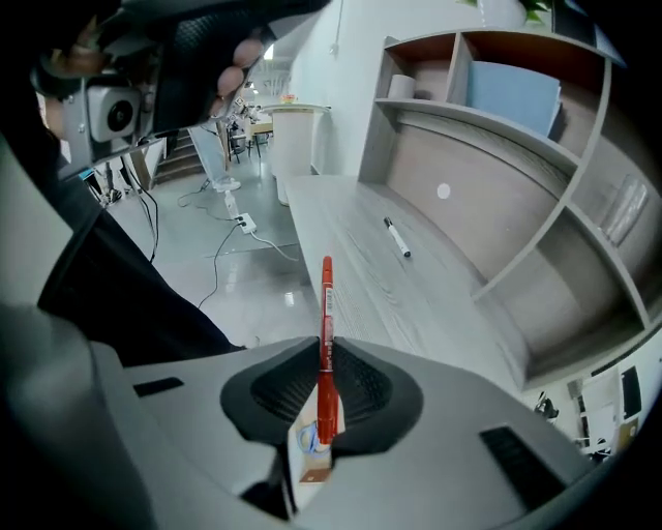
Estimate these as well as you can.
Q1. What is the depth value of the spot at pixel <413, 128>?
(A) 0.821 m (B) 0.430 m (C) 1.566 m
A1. B

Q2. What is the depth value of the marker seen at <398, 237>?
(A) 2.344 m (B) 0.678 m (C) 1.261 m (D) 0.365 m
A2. D

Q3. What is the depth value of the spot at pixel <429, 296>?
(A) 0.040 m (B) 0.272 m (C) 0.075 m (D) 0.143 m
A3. B

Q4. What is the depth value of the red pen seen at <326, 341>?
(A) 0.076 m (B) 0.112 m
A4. B

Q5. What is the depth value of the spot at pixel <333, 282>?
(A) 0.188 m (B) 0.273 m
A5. B

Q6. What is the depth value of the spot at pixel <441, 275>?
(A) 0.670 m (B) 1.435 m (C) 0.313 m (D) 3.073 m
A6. C

